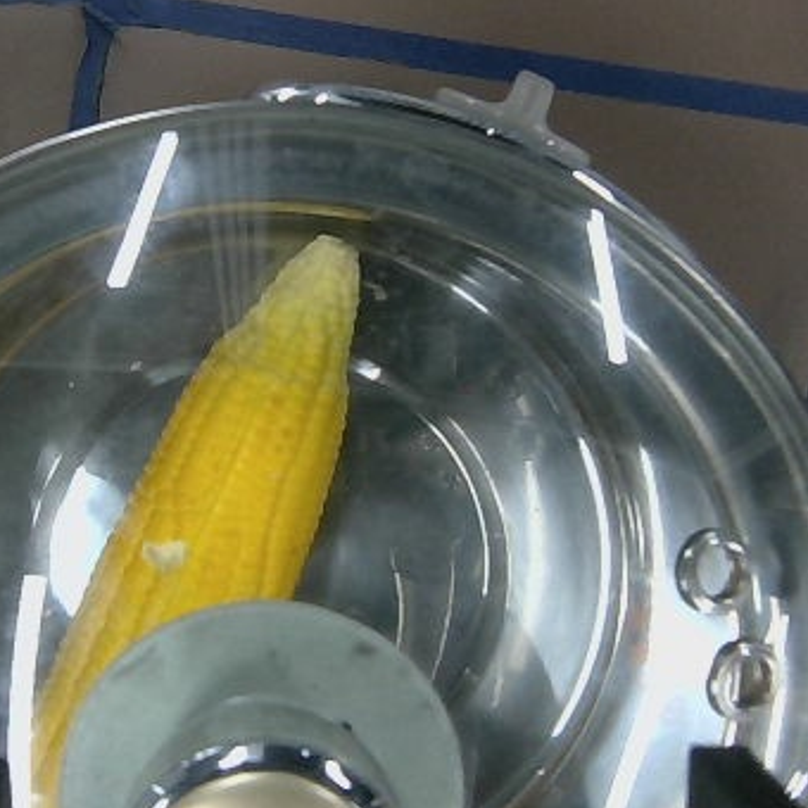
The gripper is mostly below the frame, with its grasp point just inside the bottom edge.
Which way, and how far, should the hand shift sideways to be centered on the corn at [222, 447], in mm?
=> left: 22 millimetres
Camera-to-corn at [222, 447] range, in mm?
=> ~258 millimetres
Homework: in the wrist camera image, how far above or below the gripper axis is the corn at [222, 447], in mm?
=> up: 32 millimetres
